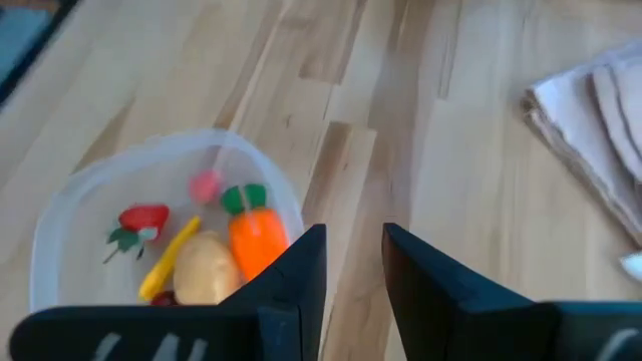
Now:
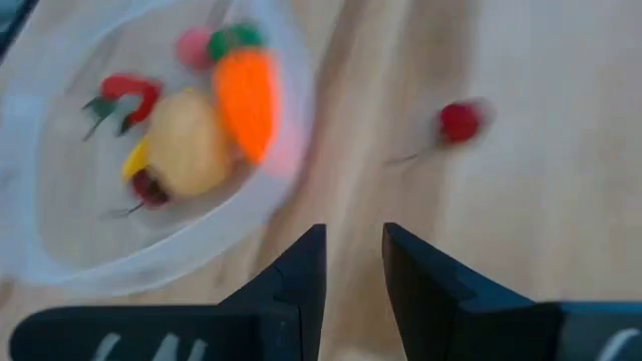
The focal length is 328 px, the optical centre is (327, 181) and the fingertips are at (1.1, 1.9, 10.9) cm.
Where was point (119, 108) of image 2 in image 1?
[139, 238]
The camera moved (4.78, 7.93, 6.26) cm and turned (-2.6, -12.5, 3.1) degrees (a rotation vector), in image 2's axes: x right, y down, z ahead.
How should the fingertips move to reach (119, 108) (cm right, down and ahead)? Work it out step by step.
Match in image 1: (139, 238)
Lens distortion: small
Without the rotation = (139, 238) rotated by (2.6, 12.5, -3.1) degrees = (228, 226)
Parallax in y = 226 - 108 = 118 px
Pixels from centre = 226 - 181 = 45 px
Depth = (focal length × move down - pixels from centre × move ahead) / parallax = (328 × 7.93 - 45 × 6.26) / 118 = (2601.04 - 281.7) / 118 = 2319.34 / 118 = 19.7 cm
Right of the camera = (x - centre x) × depth / focal length = (119 - 327) × 19.7 / 328 = -12.5 cm
Down from the camera = (y - centre y) × depth / focal length = (108 - 181) × 19.7 / 328 = -4.4 cm
From the fingertips = (right, down, depth) - fingertips = (-12.5, -4.4, 19.7) - (1.1, 1.9, 10.9) = (-13.6, -6.3, 8.8) cm
Between the fingers? no
